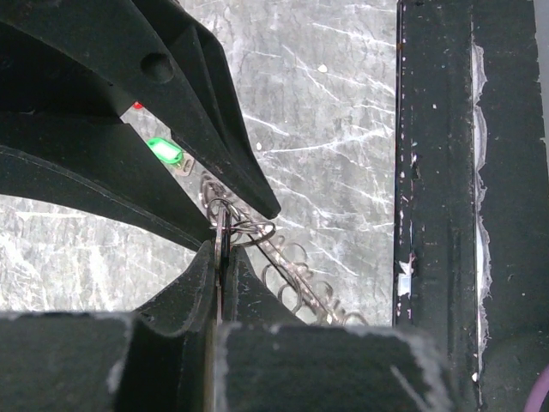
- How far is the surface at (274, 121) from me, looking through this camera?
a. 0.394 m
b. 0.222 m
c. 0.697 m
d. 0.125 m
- a.
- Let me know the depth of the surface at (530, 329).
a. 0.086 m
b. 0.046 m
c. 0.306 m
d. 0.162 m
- c.
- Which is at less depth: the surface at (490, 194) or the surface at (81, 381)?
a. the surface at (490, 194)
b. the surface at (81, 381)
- b.
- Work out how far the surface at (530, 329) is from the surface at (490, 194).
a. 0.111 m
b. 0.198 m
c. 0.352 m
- a.
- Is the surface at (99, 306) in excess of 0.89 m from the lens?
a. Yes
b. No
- b.
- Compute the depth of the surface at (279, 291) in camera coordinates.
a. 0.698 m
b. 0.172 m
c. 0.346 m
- c.
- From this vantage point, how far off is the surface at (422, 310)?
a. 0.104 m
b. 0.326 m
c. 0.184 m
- b.
